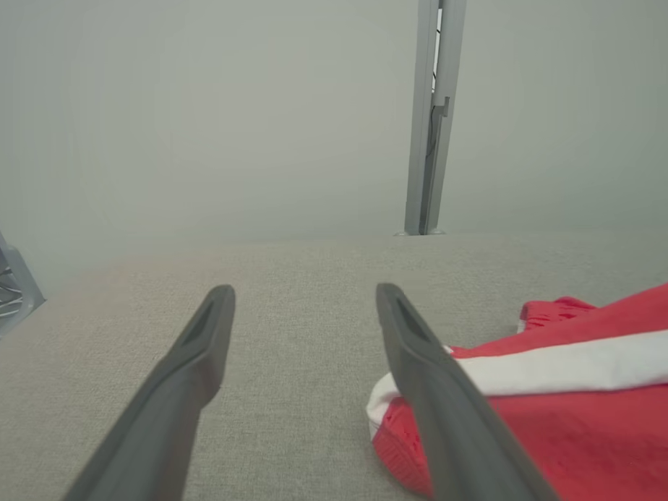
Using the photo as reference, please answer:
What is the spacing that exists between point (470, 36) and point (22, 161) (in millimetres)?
938

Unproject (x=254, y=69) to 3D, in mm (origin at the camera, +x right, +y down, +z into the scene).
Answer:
(-145, -329, 644)

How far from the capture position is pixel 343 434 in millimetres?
212

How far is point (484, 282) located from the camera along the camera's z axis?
0.353 metres

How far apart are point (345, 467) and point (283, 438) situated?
0.042m

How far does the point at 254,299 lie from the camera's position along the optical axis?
340mm

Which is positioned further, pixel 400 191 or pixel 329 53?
pixel 400 191

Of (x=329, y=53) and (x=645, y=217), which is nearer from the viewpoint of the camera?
(x=329, y=53)

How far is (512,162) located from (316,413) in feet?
2.205

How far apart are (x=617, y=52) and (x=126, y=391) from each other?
876 millimetres

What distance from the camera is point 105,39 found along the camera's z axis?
621mm

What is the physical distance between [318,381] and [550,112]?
2.258ft

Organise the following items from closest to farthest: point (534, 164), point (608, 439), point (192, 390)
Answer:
point (192, 390) → point (608, 439) → point (534, 164)

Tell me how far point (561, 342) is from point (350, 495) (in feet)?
0.471

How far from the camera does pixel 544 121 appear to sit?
26.88 inches

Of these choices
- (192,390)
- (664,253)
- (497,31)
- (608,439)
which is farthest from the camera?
(497,31)

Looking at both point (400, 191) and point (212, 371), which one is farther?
point (400, 191)

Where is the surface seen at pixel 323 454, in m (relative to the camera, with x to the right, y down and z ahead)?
(-0.006, 0.121, 0.201)

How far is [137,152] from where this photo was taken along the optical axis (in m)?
0.710

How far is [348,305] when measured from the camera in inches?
12.82

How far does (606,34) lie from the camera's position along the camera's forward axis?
24.36 inches

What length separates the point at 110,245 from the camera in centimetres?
81.0

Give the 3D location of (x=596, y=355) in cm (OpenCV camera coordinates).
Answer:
(13.8, 5.5, 18.6)
